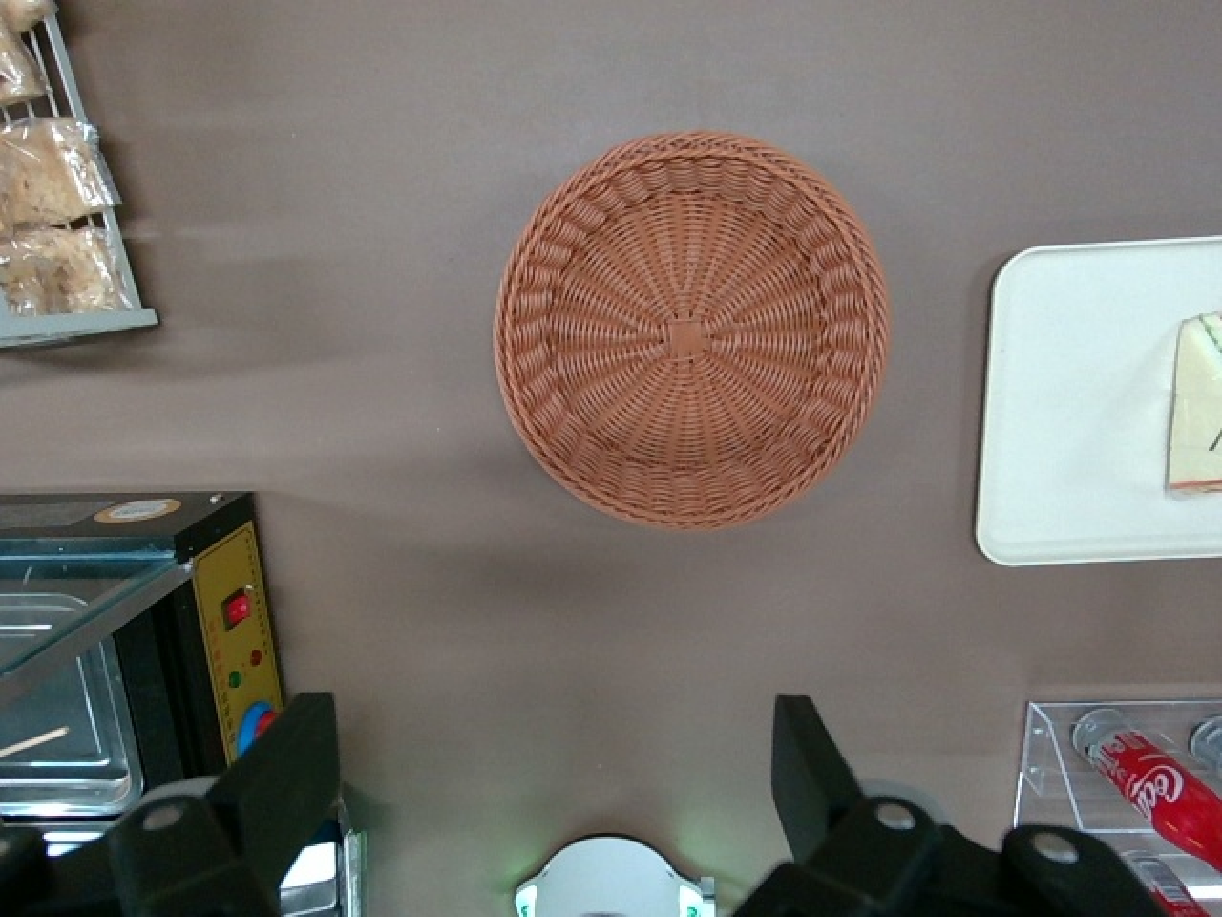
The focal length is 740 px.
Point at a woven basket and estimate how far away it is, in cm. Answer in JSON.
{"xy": [694, 304], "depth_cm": 58.5}
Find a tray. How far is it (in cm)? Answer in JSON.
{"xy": [1089, 316], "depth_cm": 58.7}
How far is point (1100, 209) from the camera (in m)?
0.568
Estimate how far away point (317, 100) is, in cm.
56.5
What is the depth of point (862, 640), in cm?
66.8
